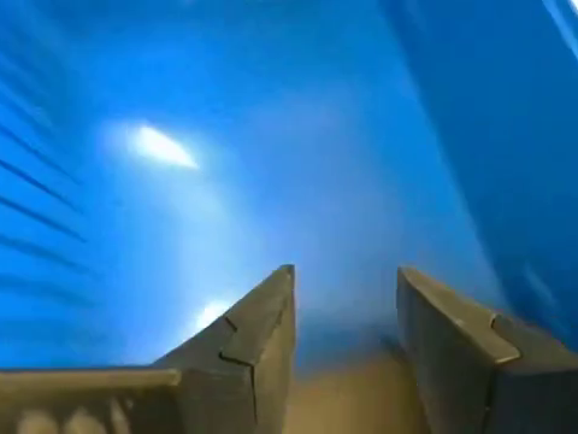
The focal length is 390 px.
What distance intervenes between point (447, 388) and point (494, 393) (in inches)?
0.68

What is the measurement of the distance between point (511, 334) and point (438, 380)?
0.068 ft

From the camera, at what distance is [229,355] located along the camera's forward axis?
0.201 feet

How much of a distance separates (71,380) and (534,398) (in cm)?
5.5

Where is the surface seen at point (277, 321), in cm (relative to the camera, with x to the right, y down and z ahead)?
(-0.2, 1.9, 7.4)

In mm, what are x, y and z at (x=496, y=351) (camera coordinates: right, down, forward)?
(34, 22, 61)

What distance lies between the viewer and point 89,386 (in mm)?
36

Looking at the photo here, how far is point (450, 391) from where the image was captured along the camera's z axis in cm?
7.4

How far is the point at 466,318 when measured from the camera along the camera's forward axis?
73 millimetres

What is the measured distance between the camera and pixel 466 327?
70mm

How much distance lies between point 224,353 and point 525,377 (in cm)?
4.4

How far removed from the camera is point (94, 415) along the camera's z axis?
0.037 meters

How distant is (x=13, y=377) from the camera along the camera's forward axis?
0.037m

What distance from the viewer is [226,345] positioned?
6.4 cm

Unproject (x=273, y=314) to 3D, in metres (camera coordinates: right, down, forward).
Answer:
(-0.003, 0.018, 0.076)

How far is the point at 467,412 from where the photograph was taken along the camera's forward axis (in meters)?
0.068

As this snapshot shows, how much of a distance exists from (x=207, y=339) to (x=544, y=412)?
5.0cm
